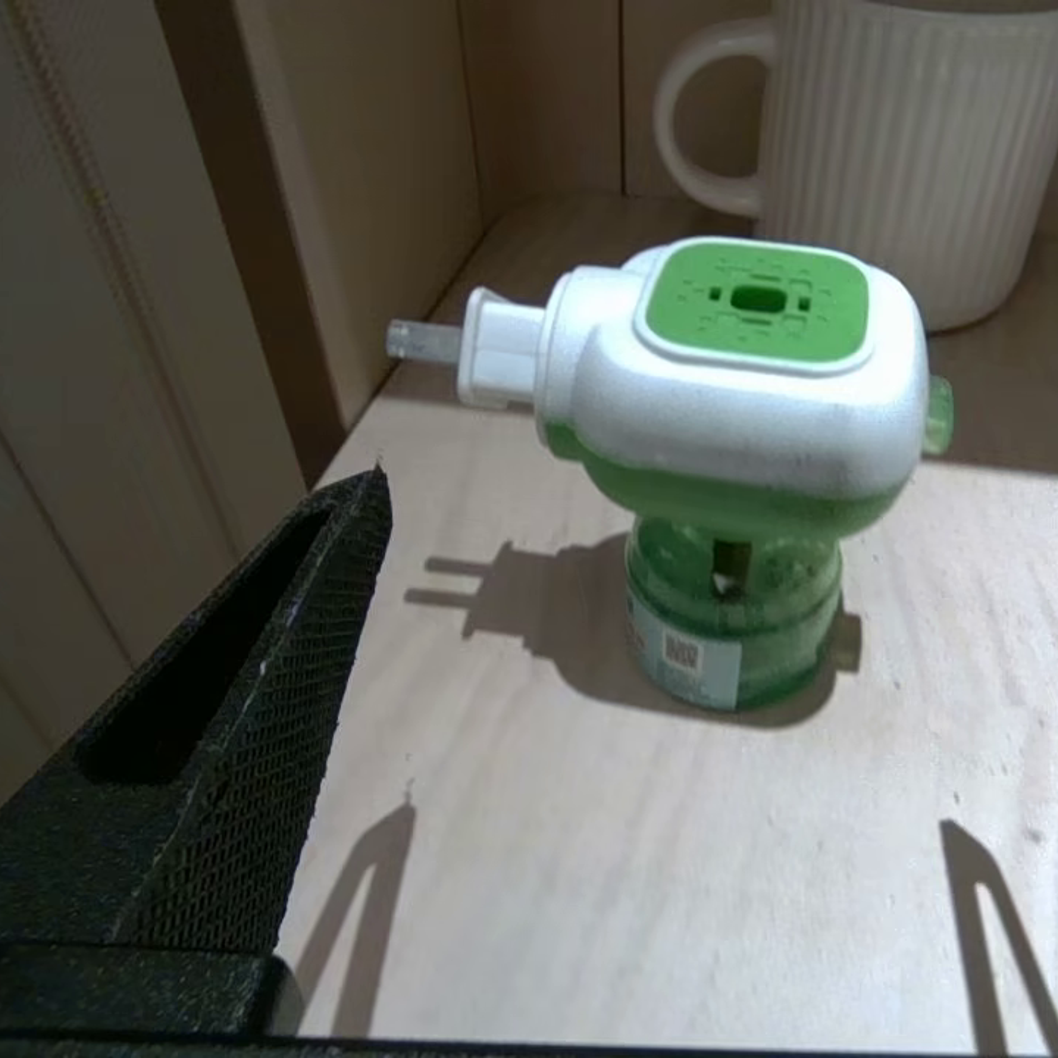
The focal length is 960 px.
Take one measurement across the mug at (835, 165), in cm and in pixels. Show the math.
Physical size ≈ 11.5 cm
Edge pixels: (666, 165), (1051, 165)
Size in pixels = 1051 - 666 = 385 px
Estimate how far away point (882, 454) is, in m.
0.146
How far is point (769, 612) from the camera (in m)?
0.184
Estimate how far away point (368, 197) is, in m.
0.260
